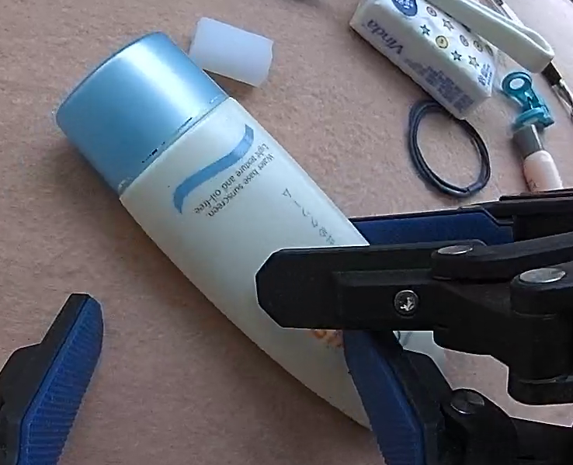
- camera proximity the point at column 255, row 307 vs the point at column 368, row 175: the point at column 255, row 307
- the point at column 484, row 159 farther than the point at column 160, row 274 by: 9.6 cm
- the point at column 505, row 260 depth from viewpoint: 7.7 cm
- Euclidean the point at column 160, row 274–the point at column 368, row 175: 9.3 cm
